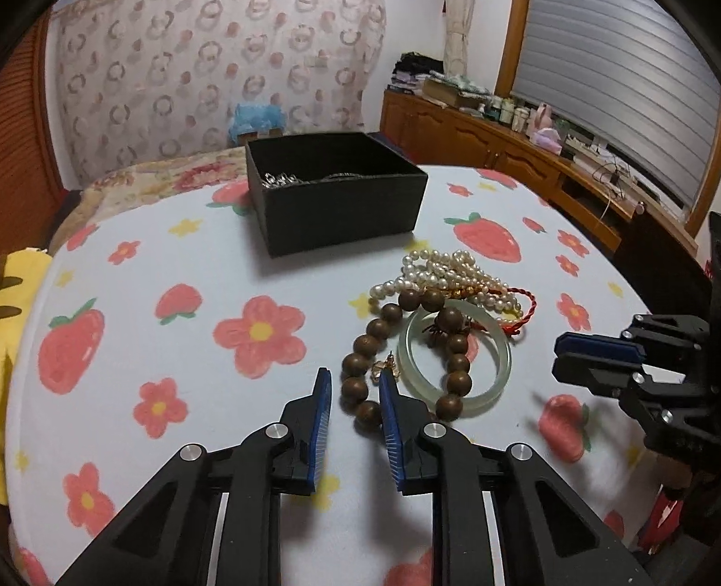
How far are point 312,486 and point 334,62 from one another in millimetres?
2234

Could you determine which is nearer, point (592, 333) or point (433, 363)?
point (433, 363)

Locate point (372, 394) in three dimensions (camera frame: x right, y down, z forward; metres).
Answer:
(0.006, 0.053, 0.142)

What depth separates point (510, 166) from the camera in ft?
3.95

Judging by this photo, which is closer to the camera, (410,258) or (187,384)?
(187,384)

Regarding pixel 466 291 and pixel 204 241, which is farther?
pixel 204 241

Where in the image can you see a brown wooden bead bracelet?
(370,347)

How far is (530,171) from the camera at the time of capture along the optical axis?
3.639 ft

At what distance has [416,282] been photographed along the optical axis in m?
0.19

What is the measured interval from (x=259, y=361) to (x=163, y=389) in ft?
0.20

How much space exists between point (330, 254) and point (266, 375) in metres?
0.11

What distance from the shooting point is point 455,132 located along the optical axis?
4.736ft

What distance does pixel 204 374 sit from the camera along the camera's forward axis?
0.444 feet

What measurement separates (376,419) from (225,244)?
0.18m

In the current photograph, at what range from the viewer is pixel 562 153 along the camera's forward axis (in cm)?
114.7

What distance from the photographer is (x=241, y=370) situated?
0.14 meters

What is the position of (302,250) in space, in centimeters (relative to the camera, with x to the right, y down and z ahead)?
(-4.4, -3.2, 21.2)

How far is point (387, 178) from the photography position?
0.20 meters
